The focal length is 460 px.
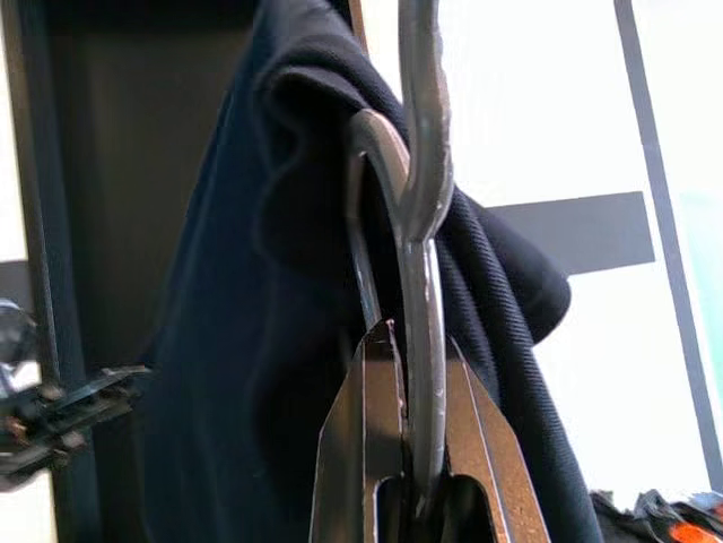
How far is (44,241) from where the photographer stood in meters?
0.74

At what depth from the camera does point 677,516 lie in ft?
3.45

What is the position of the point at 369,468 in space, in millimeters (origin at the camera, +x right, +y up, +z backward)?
(1, -29, -64)

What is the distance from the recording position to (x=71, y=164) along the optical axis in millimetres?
810

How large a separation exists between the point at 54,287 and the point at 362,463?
85.5 cm

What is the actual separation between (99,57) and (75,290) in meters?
0.43

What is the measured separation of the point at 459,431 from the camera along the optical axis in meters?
0.07

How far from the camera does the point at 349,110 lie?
10.2 cm

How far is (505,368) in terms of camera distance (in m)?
0.10

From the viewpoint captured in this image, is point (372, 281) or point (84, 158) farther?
point (84, 158)

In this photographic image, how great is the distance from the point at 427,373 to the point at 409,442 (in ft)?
0.04

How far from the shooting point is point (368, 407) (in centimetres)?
7.2

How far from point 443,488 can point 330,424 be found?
0.065 ft

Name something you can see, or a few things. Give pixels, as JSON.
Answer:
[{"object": "grey metal hanger", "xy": [420, 204]}]

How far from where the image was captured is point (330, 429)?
7.3 centimetres

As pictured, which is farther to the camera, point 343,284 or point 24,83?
point 24,83

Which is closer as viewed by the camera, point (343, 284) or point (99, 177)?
point (343, 284)

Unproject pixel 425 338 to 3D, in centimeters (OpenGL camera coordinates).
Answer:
(1.0, -1.1, -7.0)
